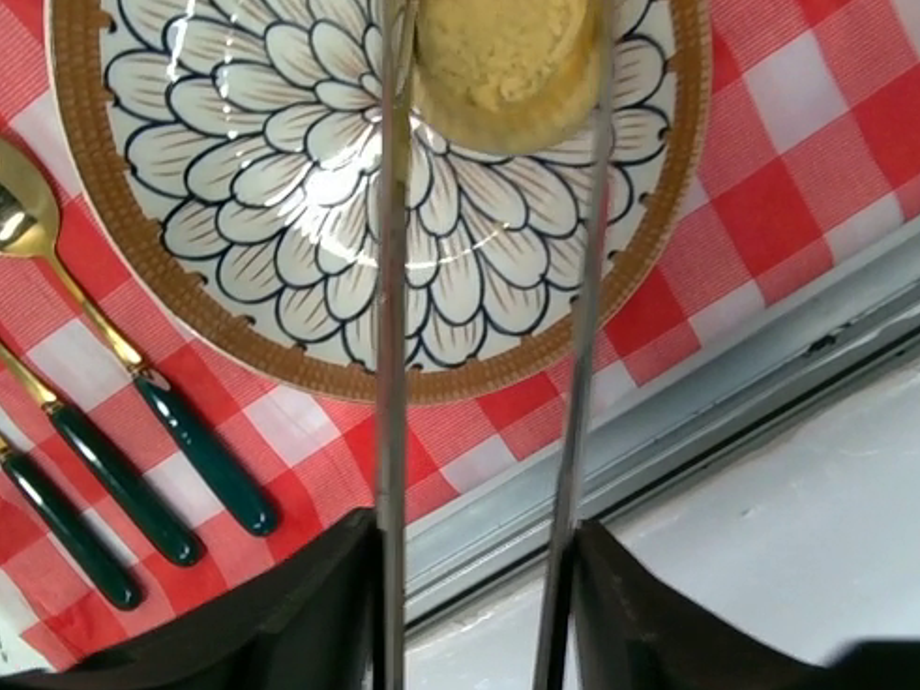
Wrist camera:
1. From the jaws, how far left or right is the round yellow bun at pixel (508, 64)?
Right 0.3 inches.
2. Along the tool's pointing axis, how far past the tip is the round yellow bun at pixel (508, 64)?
5.5 inches.
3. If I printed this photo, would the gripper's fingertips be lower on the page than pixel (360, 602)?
No.
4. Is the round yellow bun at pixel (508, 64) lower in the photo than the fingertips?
No.
